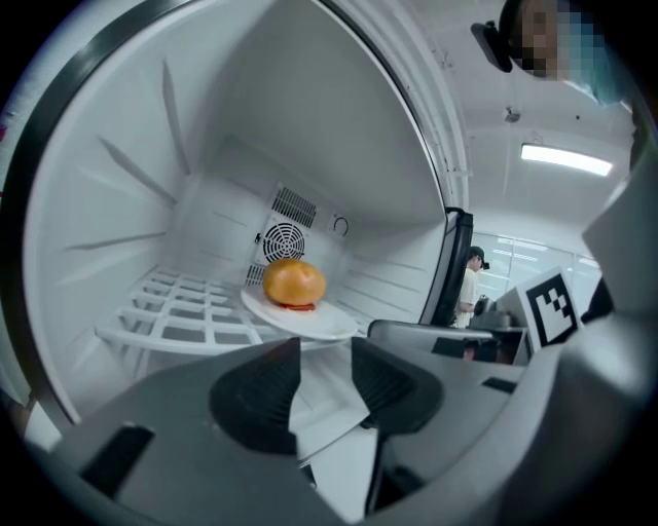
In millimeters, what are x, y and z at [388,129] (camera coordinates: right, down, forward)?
(62, -138, 126)

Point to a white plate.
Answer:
[309, 316]

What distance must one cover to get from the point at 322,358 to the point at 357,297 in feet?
0.576

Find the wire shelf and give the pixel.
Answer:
[174, 314]

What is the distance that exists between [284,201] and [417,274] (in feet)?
0.900

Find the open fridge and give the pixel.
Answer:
(123,186)

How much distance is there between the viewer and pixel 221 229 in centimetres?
20.2

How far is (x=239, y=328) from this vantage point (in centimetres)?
11.0

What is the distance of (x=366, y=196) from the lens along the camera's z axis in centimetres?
26.9

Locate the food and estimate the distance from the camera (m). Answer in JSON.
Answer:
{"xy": [295, 282], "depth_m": 0.170}

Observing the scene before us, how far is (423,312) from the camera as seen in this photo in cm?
24.5

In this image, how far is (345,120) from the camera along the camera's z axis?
129mm

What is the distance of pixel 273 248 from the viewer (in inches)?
10.20

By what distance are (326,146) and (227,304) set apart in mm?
227

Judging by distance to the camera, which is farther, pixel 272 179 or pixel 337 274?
pixel 337 274

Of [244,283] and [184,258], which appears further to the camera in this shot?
[244,283]

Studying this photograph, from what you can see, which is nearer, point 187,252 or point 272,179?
point 187,252

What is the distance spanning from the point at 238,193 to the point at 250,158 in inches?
2.37

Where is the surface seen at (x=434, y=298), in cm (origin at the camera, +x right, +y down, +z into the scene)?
(19.1, 6.4, 24.3)

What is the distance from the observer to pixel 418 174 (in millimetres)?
171

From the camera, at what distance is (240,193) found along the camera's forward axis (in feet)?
0.678
